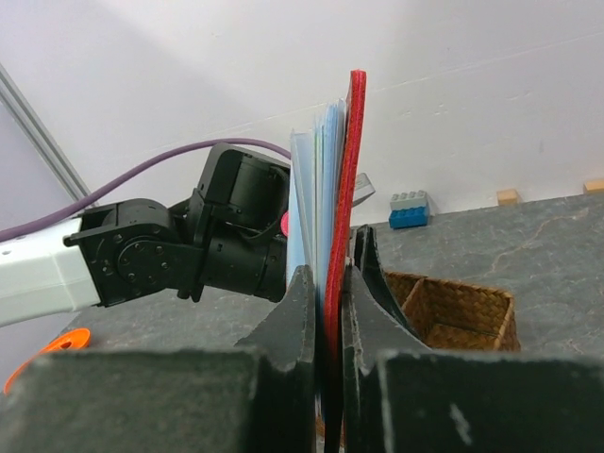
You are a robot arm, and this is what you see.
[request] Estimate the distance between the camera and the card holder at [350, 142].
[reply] about 10 centimetres
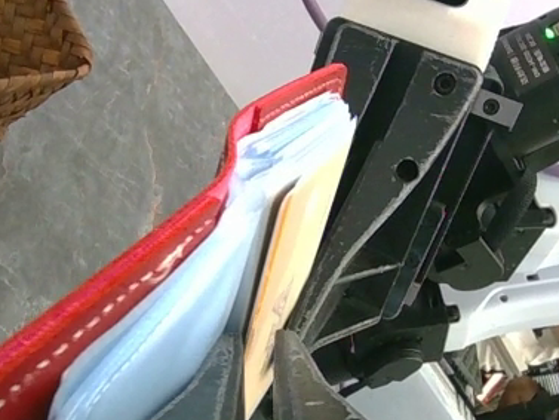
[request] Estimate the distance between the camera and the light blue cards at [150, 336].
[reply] about 10 centimetres
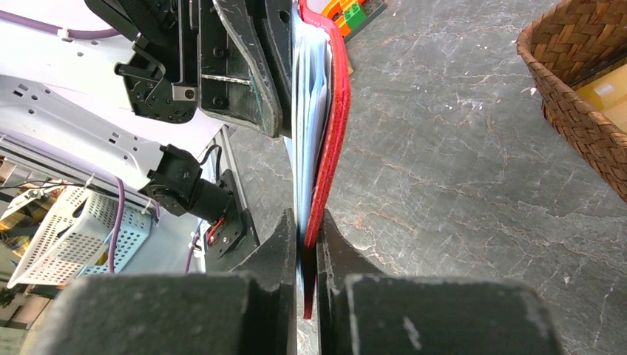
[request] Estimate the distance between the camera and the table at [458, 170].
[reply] about 29 centimetres
